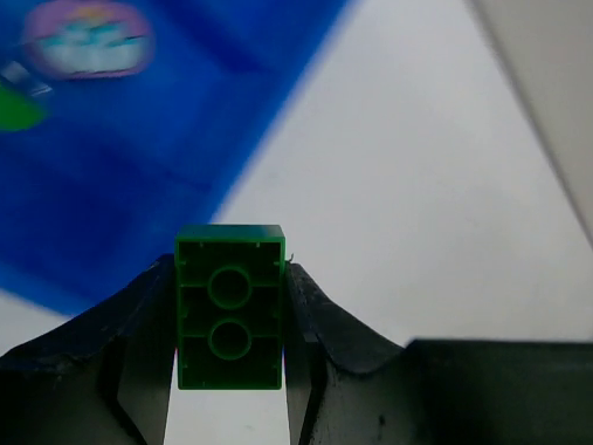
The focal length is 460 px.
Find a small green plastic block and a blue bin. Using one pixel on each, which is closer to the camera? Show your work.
Small green plastic block: at (229, 265), depth ≈ 13.0 cm
Blue bin: at (53, 210), depth ≈ 27.8 cm
Compare the depths: 13.0 < 27.8
Closer: small green plastic block
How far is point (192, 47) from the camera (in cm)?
30.0
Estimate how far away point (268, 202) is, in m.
0.370
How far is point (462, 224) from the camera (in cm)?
51.9
